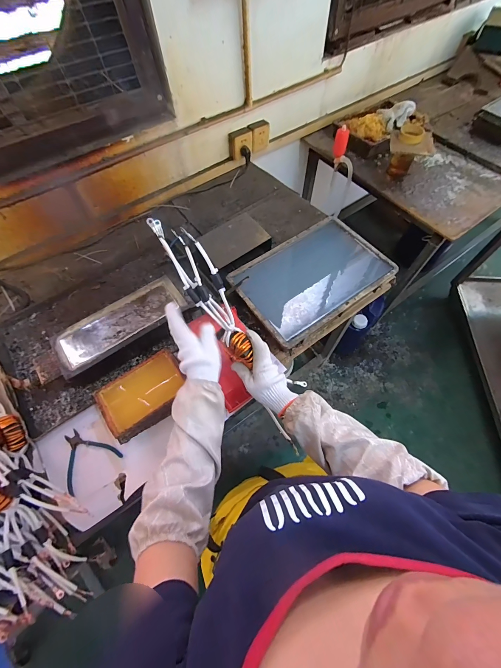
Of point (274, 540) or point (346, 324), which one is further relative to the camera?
point (346, 324)

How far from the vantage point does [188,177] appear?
107.3cm

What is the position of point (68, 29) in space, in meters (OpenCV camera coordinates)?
(-0.477, -0.798, 0.708)

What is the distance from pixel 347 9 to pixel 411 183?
2.171 feet

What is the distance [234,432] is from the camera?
1.387 m

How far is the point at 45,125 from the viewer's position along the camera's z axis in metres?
0.749

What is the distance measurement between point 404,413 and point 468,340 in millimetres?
535

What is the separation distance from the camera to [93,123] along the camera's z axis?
802mm

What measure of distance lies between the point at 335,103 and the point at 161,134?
849 millimetres

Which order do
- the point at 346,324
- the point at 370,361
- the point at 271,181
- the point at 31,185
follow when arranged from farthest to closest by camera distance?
the point at 370,361
the point at 346,324
the point at 271,181
the point at 31,185

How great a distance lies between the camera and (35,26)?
781mm

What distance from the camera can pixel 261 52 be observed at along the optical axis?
0.895m

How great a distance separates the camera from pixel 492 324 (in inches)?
56.40

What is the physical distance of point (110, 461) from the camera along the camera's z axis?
628mm

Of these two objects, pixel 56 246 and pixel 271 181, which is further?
pixel 271 181

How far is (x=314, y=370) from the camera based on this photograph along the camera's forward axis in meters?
1.542

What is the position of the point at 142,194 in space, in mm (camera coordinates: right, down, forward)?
(-402, -517, 1003)

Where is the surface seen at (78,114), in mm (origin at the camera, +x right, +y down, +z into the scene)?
(-490, -625, 770)

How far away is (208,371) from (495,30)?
220.4 cm

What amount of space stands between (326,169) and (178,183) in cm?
74.1

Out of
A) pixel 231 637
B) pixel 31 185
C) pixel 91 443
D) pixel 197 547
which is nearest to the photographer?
pixel 231 637

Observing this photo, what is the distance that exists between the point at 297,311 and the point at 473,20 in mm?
2070

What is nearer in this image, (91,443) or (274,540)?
(274,540)
